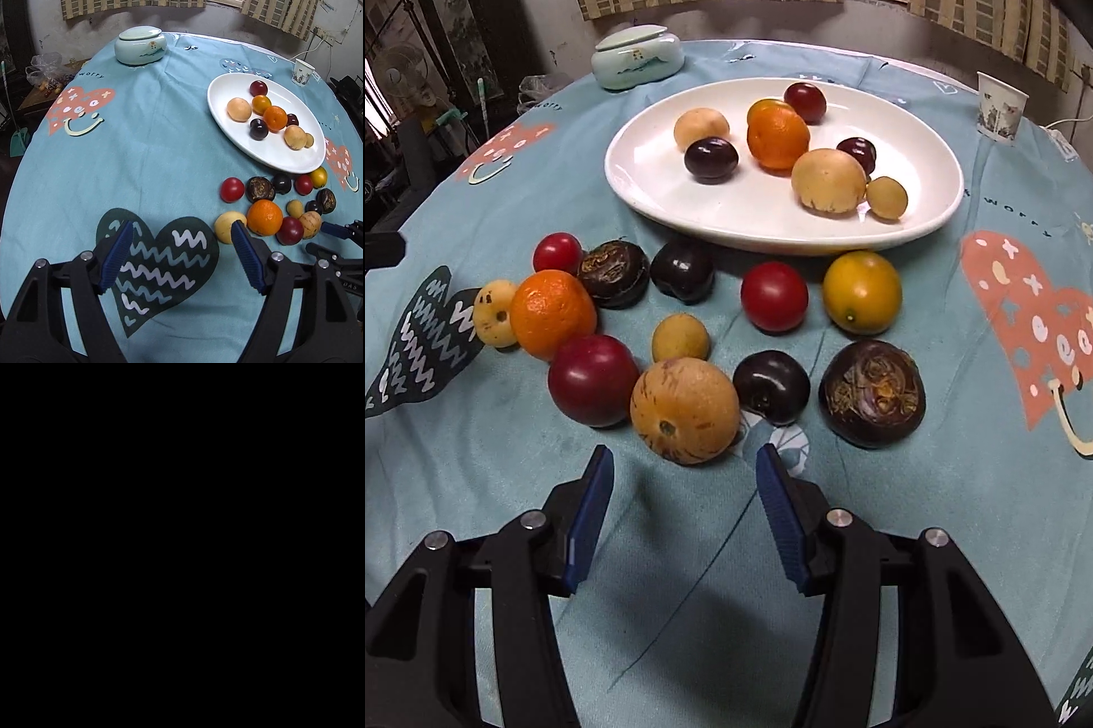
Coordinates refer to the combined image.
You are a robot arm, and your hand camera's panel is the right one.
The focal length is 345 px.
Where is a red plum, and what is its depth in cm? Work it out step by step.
Position in the image: (594, 379)
Edge pixels: (579, 423), (603, 334)
Size in the image = √((603 - 579)² + (423 - 334)²) = 92 px
Real size ≈ 3.8 cm
Distance from the camera = focal length · real size / size in the image = 345 · 3.8 / 92 = 14.2 cm
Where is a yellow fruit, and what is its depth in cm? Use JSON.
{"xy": [861, 291], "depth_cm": 12.7}
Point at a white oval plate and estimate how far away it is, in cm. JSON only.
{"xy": [669, 190], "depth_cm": 21.1}
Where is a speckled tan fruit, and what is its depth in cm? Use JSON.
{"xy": [686, 411], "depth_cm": 11.5}
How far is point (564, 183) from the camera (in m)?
0.255
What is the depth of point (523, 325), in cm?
14.6
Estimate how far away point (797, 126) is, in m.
0.170
